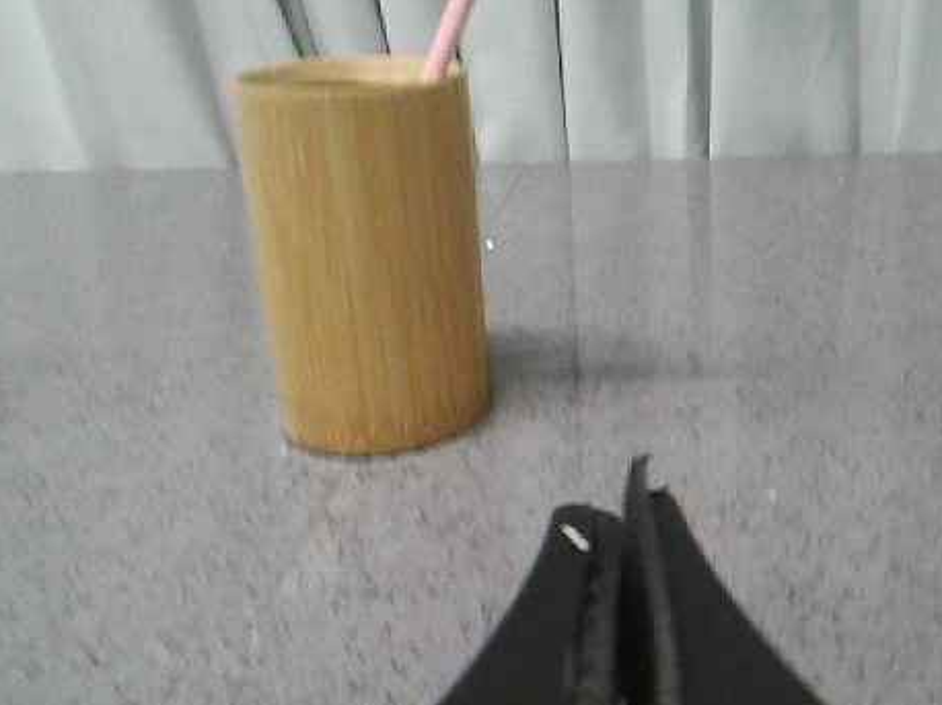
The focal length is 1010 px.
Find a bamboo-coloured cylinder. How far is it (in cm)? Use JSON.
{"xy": [360, 165], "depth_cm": 33.0}
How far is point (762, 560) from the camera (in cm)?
30.2
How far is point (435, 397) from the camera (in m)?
0.369
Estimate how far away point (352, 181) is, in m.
0.331
